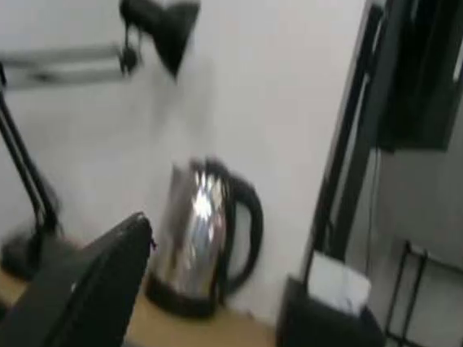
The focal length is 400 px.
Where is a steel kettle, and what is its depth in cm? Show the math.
Location: (190, 277)
Endpoints: (160, 227), (258, 253)
Size in the image = √((258 - 160)² + (253 - 227)²) = 101 px
Physical size ≈ 20.4 cm
Depth = focal length × physical size / size in the image = 400 × 20.4 / 101 = 80.8 cm
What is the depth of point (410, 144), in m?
0.850
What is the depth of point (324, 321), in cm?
77.4
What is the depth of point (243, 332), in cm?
81.3
